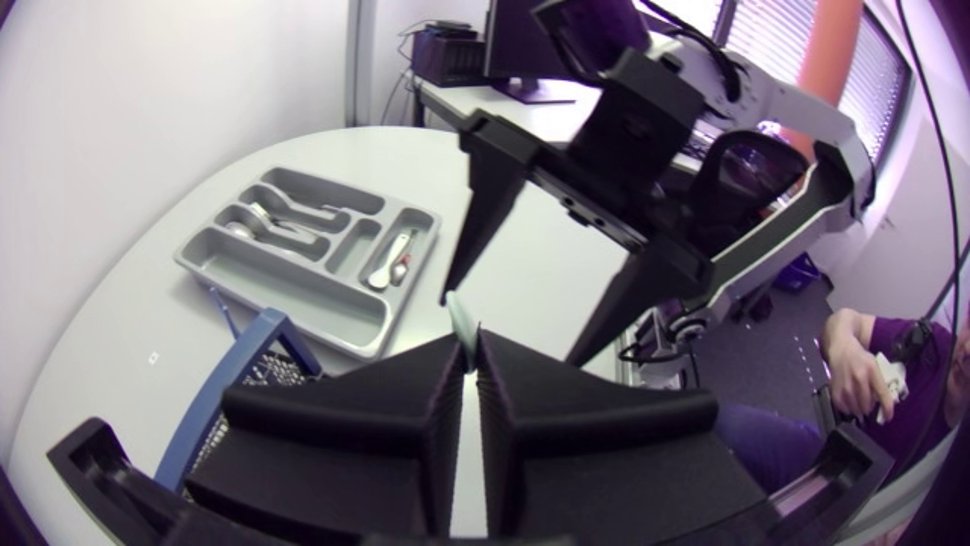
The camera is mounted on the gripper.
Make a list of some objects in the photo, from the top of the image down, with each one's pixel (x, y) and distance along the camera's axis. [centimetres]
1. black computer monitor: [519, 53]; 107.9 cm
2. black box: [438, 59]; 114.3 cm
3. white desk: [555, 123]; 110.9 cm
4. black office chair: [741, 173]; 121.5 cm
5. gray cutlery tray: [305, 246]; 48.8 cm
6. white plastic spoon: [379, 279]; 47.4 cm
7. blue wire basket: [269, 334]; 17.4 cm

